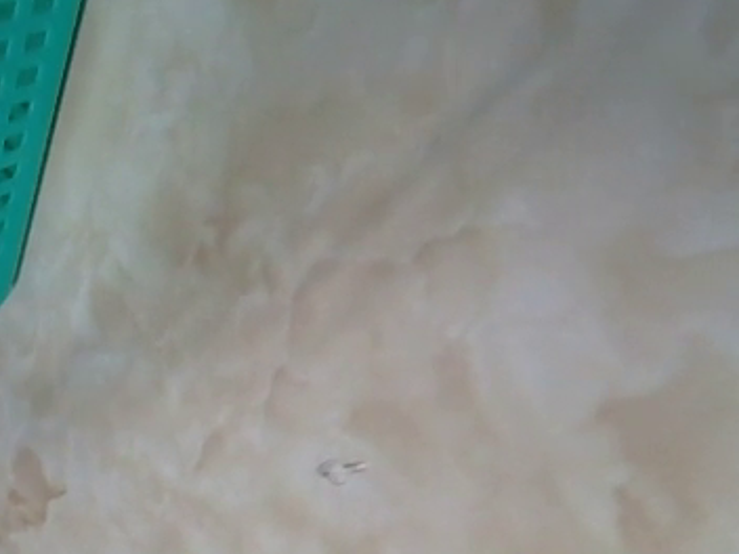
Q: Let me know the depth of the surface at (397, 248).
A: From the viewpoint of this photo, the surface at (397, 248) is 18.6 centimeters away.
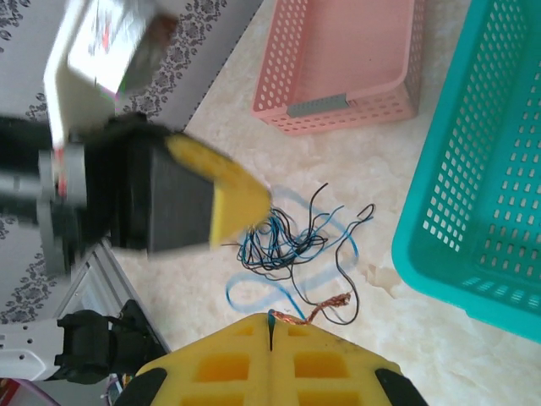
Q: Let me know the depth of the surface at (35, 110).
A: From the viewpoint of this photo, the surface at (35, 110) is 57.6 centimeters away.
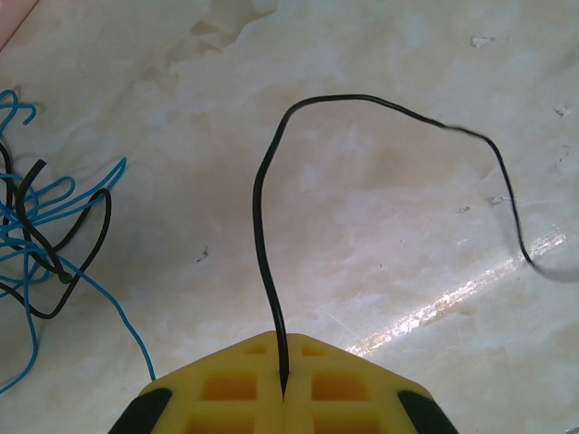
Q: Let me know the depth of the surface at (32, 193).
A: From the viewpoint of this photo, the surface at (32, 193) is 19.8 centimeters away.
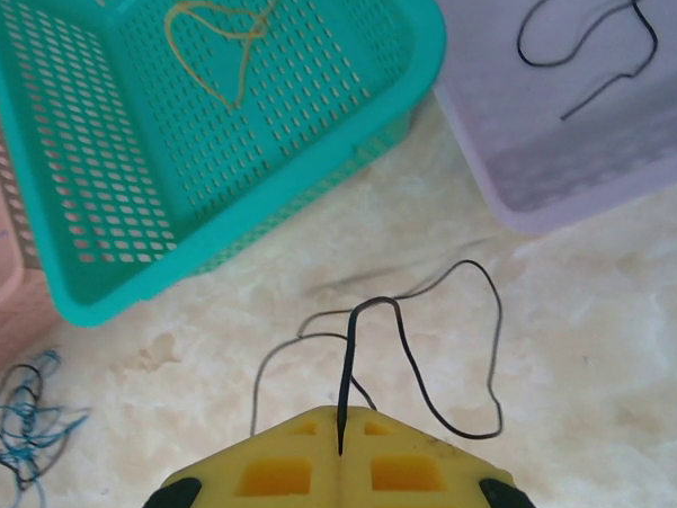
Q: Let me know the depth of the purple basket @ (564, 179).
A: From the viewpoint of this photo, the purple basket @ (564, 179) is 25.7 centimeters away.
